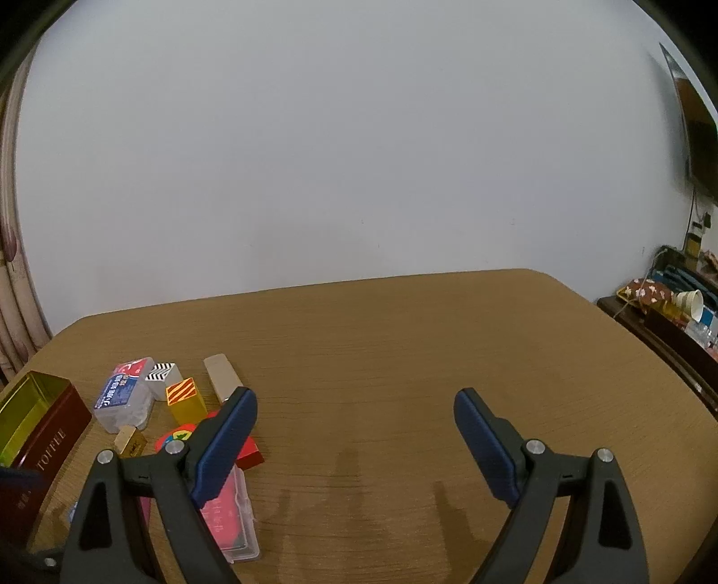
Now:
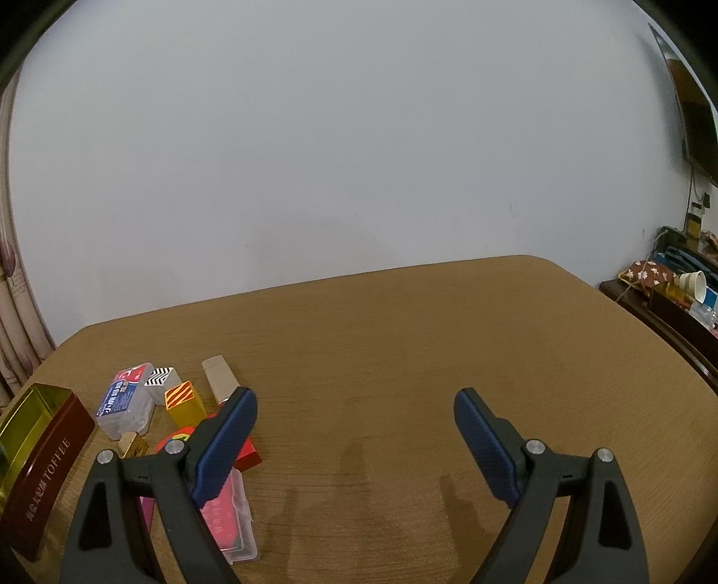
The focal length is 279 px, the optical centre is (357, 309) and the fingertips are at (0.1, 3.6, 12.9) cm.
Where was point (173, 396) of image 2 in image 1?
[175, 392]
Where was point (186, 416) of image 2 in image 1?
[187, 413]
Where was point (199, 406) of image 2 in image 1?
[200, 404]
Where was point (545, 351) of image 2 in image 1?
[543, 361]
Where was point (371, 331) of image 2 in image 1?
[374, 336]
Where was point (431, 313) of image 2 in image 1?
[432, 320]
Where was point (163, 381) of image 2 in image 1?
[164, 376]
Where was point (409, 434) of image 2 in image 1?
[408, 438]
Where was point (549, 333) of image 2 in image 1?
[547, 344]
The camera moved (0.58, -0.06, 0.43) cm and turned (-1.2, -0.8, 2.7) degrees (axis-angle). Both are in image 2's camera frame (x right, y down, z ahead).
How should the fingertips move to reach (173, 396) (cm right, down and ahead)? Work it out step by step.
In image 1: (175, 392)
Lens distortion: too large to triangulate
Estimated depth ≈ 21.3 cm
Right of the camera ≈ -17.5 cm
Down from the camera ≈ 8.3 cm
Offset = (right, down, depth) - fingertips = (-17.5, 8.3, 21.3) - (0.1, 3.6, 12.9) = (-17.6, 4.7, 8.4) cm
Between the fingers? no
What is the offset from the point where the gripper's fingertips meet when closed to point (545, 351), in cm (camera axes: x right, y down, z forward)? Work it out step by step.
In image 1: (543, 361)
Lens distortion: too large to triangulate
Estimated depth ≈ 24.6 cm
Right of the camera ≈ 20.1 cm
Down from the camera ≈ 4.5 cm
Offset = (right, down, depth) - fingertips = (20.1, 4.5, 24.6) - (0.1, 3.6, 12.9) = (20.0, 0.9, 11.7) cm
Between the fingers? no
